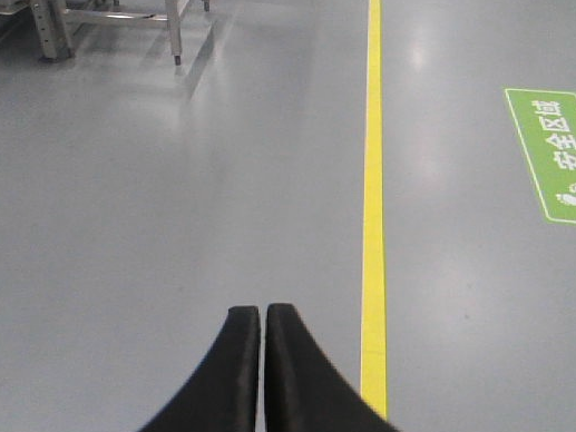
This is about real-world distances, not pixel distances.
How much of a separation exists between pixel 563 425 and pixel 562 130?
3.796ft

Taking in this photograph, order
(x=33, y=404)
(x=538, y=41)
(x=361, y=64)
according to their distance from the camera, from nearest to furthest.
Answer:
(x=33, y=404), (x=361, y=64), (x=538, y=41)

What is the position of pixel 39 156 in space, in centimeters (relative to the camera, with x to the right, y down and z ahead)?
(-81.9, -19.7, 178.8)

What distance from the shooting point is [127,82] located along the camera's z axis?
2.155 metres

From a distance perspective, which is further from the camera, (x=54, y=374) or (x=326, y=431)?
(x=54, y=374)

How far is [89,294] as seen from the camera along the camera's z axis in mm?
1367

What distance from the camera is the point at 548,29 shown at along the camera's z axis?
2.595 metres

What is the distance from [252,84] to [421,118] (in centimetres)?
66.5

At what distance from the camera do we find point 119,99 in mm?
2062

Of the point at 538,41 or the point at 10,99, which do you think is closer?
the point at 10,99

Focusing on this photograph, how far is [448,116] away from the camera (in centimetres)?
202.7

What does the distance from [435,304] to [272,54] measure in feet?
4.607

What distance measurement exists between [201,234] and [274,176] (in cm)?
33.5

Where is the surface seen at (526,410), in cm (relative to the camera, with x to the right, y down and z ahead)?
(49.4, 40.4, 118.7)

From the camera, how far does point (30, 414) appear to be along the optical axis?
112.9 centimetres

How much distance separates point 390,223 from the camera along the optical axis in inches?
62.73

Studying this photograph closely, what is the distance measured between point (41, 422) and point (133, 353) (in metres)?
0.226

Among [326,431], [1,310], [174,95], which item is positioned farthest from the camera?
[174,95]

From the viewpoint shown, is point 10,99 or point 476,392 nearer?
point 476,392

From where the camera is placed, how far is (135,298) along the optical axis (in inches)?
53.54

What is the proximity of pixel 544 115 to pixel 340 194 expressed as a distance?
0.897 metres

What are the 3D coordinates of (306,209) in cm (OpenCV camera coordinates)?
(5.6, -1.8, 162.5)

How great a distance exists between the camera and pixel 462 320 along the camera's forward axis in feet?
4.439
